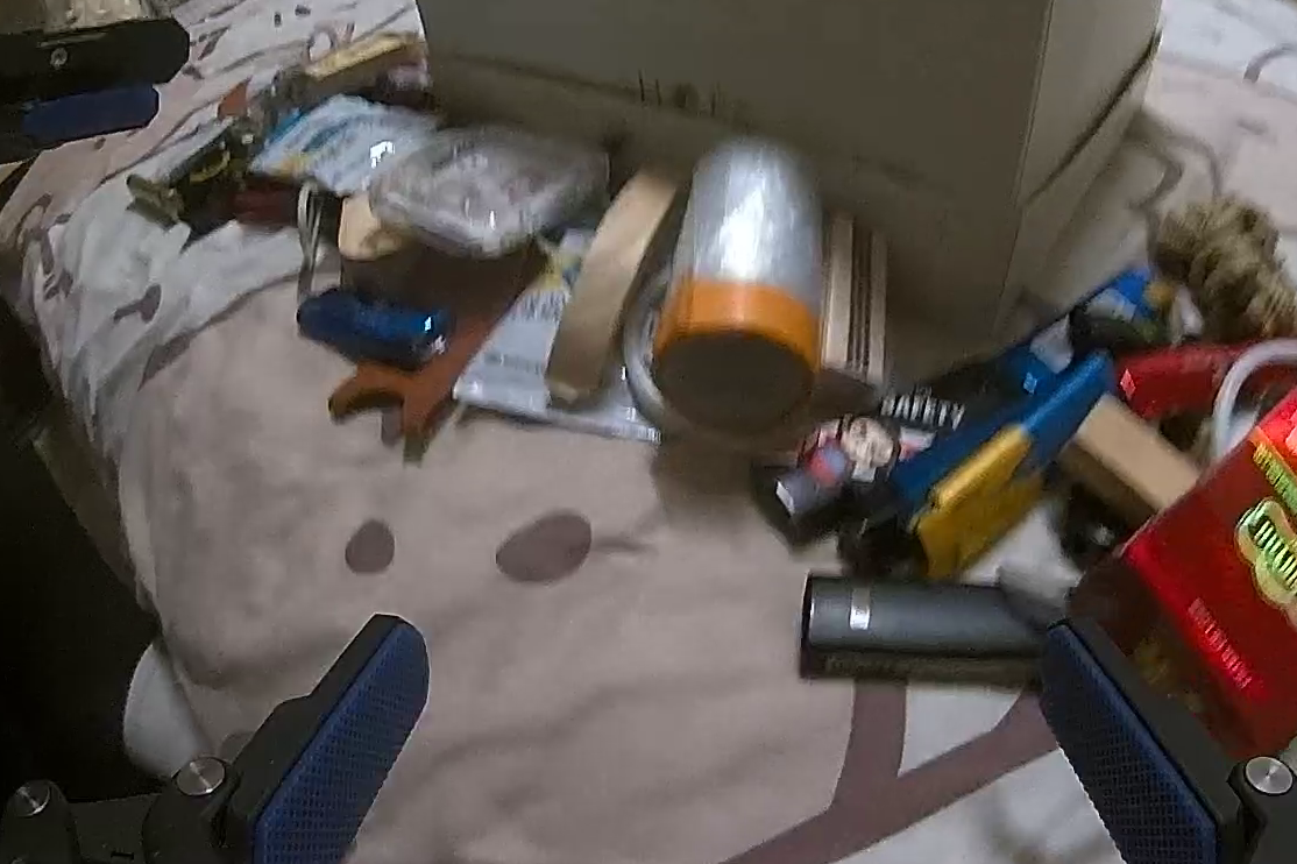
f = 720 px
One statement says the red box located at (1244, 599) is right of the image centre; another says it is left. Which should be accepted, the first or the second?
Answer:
the first
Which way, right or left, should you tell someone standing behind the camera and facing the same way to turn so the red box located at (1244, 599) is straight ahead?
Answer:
right
